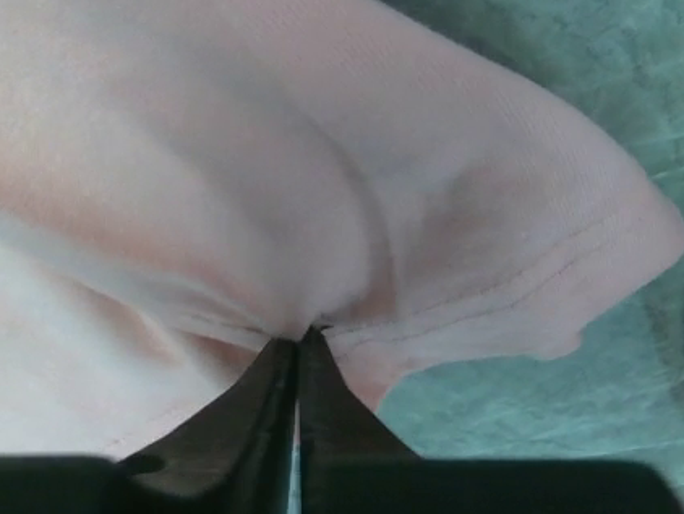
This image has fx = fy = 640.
farther from camera: the point at [62, 156] than the point at [145, 381]? -> No
what depth is the point at [514, 184] at
Report lengths in mm. No need to be exact. -> Somewhere near 118mm.
Which of the point at [224, 323] and the point at [406, 475] is at the front, depth-wise? -> It looks like the point at [406, 475] is nearer.
Is the point at [391, 148] in front of the point at [581, 407], as seen from the camera? -> Yes
Please compute the straight-line distance between the point at [224, 323] and the point at [145, 381]. Report lengths in mm. No need to be exact. -> Approximately 31mm.
